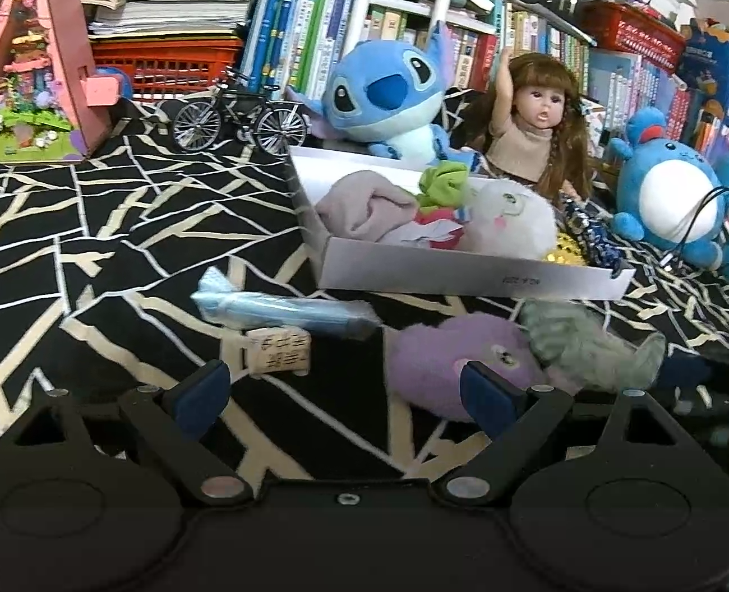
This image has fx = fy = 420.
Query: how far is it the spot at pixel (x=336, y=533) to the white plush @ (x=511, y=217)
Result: 28.8 centimetres
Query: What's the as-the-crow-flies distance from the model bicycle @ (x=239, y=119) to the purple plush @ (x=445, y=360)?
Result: 43.8 centimetres
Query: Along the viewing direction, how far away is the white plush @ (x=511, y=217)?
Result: 29.9 centimetres
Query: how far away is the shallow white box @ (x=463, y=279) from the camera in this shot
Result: 28.7 centimetres
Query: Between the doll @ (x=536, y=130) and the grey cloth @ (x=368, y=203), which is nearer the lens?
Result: the grey cloth
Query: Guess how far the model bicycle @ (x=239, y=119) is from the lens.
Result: 48.3 centimetres
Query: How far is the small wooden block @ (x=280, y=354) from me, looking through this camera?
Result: 19.1 centimetres
